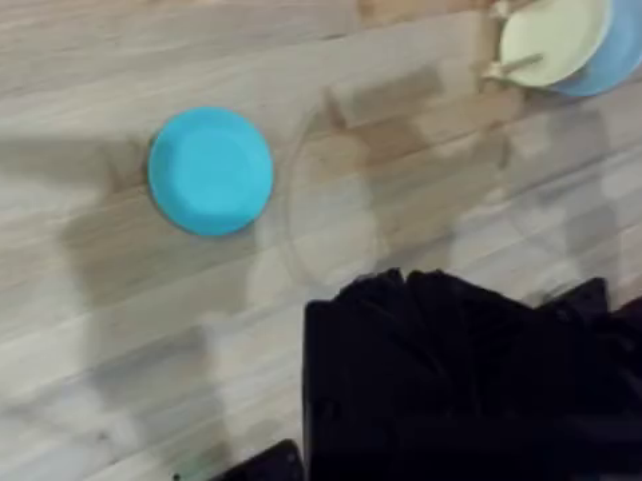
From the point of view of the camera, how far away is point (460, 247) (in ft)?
1.94

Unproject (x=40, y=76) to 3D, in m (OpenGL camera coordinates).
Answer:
(-0.224, 0.131, -0.379)

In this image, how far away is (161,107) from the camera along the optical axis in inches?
16.65

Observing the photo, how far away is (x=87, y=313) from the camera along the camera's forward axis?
40.6 centimetres

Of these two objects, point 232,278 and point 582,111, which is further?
point 582,111

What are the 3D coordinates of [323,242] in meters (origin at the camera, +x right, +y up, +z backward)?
(0.002, -0.002, -0.507)

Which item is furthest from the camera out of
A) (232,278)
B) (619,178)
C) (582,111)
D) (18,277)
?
(619,178)

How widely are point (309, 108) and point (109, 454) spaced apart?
37.4 cm

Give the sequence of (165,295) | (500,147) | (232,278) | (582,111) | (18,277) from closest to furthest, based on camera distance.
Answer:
(18,277)
(165,295)
(232,278)
(500,147)
(582,111)

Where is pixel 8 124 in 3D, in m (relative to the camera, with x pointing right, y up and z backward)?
(-0.246, 0.091, -0.371)

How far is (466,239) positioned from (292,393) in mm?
275

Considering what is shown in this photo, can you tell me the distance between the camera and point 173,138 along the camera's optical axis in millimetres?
423

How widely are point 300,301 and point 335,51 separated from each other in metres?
0.26

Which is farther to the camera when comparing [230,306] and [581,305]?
[581,305]

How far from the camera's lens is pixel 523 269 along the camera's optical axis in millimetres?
644

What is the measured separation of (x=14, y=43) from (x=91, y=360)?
26.4cm

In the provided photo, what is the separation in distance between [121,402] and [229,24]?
0.36 meters

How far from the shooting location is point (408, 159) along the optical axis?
0.55 meters

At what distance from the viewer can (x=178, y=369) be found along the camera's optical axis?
446 mm

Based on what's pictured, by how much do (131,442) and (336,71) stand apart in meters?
0.41

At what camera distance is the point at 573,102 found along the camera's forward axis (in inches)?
25.98

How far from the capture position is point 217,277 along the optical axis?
457 mm

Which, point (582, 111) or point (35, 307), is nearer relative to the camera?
point (35, 307)
